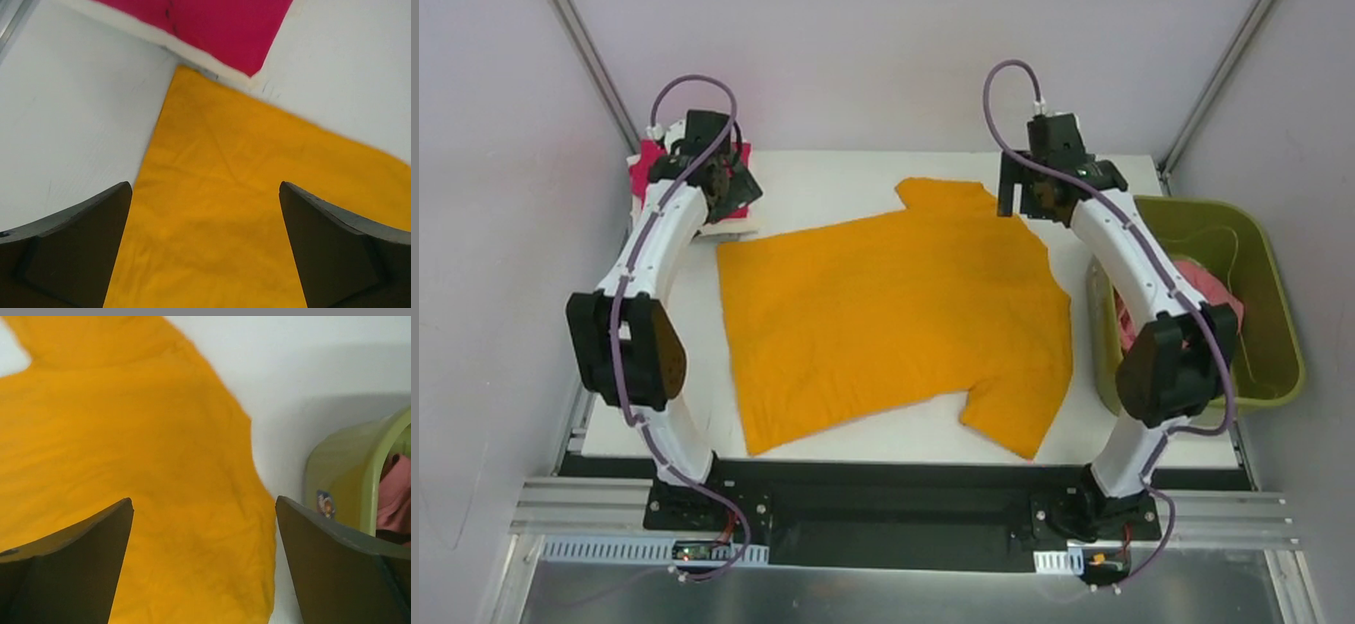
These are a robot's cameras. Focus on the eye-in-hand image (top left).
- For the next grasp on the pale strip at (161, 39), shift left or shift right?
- That's left.
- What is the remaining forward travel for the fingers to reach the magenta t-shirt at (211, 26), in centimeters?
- Roughly 16.4 cm.
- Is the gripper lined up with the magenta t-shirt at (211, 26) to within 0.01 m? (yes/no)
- No
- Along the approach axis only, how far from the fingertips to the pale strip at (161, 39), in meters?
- Estimated 0.165 m.
